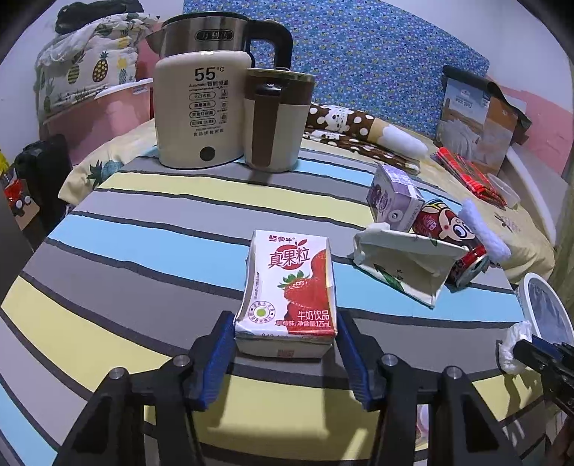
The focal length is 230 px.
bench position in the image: not in this picture
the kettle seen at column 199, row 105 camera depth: 233 mm
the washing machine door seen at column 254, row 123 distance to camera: not visible
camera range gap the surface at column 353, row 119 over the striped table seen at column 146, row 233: 448 mm
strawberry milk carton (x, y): column 289, row 292
